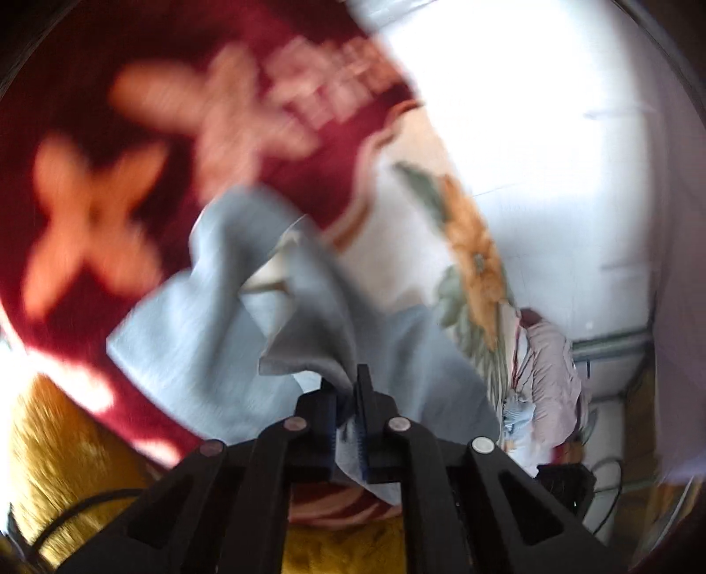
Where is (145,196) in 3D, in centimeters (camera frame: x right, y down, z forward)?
(-10.0, -5.4, 10.4)

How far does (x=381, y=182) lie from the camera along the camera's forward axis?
310 millimetres

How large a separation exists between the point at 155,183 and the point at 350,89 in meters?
0.342

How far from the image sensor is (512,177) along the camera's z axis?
2.338 feet

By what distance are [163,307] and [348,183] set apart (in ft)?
0.686

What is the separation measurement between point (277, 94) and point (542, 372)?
1.187 meters

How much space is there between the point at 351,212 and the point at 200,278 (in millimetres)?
165

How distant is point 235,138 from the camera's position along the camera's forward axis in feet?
0.494

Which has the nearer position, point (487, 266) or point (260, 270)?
point (260, 270)

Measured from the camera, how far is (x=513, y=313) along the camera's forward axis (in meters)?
0.911

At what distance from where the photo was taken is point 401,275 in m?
0.297

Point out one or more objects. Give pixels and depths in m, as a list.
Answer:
- pink garment [546,371]: 0.835 m
- pants [309,326]: 0.116 m

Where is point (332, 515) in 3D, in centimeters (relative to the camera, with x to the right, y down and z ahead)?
(-1.0, 22.2, 21.7)

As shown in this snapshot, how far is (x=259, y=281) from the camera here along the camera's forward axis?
0.131 metres

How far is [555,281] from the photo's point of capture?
0.948 metres

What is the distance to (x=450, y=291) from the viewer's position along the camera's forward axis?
0.417 metres

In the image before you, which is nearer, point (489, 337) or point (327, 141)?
point (327, 141)

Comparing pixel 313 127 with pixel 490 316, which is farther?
pixel 490 316
